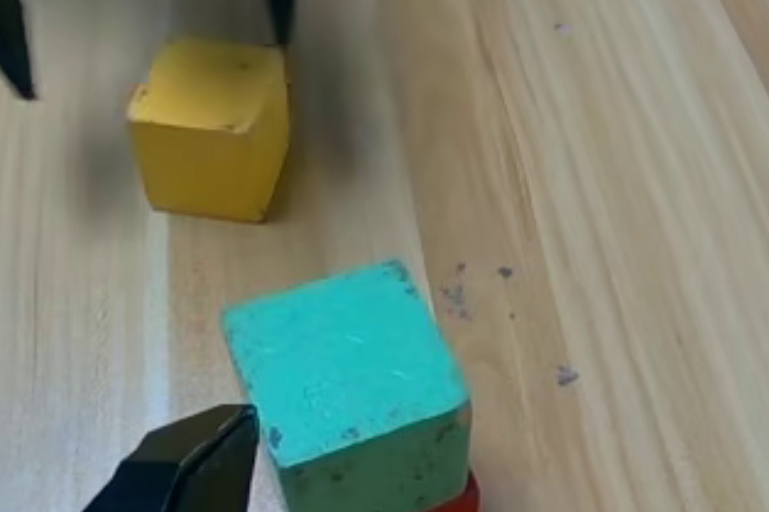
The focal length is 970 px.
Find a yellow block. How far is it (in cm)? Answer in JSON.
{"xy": [209, 109], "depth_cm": 29.3}
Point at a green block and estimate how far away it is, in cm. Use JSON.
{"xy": [351, 378], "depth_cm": 19.5}
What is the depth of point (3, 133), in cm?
33.9
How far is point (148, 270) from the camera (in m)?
0.307
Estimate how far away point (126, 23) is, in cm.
37.3
